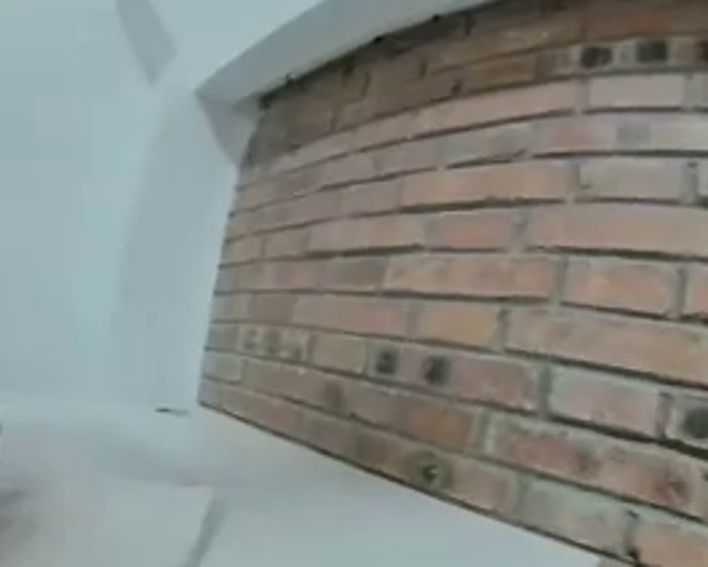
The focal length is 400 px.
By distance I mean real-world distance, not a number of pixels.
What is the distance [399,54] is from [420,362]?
0.529m

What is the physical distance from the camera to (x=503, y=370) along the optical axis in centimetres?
41.5

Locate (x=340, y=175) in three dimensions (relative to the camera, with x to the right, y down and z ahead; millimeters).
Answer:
(-23, -179, 706)

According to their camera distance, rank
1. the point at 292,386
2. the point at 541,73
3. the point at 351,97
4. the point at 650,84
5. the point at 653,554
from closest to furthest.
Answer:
the point at 653,554
the point at 650,84
the point at 541,73
the point at 292,386
the point at 351,97

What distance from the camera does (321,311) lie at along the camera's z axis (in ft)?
2.099

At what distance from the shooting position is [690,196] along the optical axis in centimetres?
34.0

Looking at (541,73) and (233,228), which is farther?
(233,228)

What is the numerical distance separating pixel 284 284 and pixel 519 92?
465mm

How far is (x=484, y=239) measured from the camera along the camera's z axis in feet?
1.585

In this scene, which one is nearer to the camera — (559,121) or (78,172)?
(559,121)

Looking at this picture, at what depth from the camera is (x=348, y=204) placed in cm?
67.0

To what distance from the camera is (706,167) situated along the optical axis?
33.6 cm

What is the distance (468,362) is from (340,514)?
0.734ft

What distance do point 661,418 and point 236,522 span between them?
39.4cm

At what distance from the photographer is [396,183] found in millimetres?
612

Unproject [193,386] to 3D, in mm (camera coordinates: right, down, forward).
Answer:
(-364, 213, 875)

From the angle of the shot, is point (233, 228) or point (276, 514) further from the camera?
point (233, 228)

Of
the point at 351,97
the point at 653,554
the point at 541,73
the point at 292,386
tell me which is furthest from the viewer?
the point at 351,97

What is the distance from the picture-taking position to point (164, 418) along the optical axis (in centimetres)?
67.1

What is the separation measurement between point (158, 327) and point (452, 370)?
65.6 cm

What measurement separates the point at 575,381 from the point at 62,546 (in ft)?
1.497

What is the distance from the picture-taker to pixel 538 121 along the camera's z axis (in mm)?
483

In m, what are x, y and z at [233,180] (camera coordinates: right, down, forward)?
(-0.272, -0.240, 0.967)
